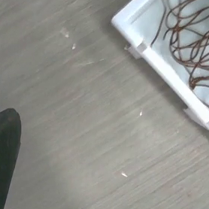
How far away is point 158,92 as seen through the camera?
352 millimetres

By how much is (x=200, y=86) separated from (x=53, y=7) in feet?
0.589

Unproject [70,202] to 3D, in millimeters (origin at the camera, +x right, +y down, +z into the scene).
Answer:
(-36, 106, 366)

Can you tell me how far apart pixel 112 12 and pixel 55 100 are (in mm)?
113

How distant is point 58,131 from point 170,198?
5.67 inches

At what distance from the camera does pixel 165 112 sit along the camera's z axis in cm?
35.4

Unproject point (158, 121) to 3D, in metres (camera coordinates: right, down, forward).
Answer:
(0.060, 0.018, 0.355)

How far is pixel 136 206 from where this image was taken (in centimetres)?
36.6

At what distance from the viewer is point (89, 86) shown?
1.153ft

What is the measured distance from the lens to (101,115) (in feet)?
1.164

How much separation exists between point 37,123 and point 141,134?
112 millimetres

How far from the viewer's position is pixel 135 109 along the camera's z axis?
354 millimetres

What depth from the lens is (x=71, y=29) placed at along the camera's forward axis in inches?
13.56

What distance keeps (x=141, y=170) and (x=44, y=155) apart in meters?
0.107

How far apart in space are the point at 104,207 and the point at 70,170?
55mm

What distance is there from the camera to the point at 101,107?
0.354 meters

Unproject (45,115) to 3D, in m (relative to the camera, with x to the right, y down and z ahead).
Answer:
(-0.063, 0.011, 0.355)

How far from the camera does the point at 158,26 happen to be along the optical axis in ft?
1.124
